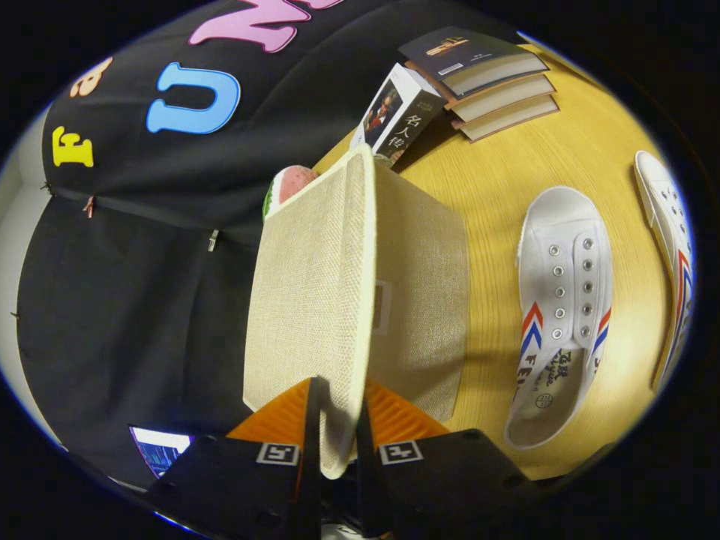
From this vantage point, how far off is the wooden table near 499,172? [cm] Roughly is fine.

Around 25 centimeters.

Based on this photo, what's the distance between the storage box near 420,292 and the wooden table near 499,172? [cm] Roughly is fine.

Around 22 centimeters.

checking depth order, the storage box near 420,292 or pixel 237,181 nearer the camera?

The storage box near 420,292, it seems.

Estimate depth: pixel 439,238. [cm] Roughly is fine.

It's about 22 centimeters away.

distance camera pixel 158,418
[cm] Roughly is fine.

Estimated at 55 centimeters.

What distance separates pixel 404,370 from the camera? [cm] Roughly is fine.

Close to 17 centimeters.

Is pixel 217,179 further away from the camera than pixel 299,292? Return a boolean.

True

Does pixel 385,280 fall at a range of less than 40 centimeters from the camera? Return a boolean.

True

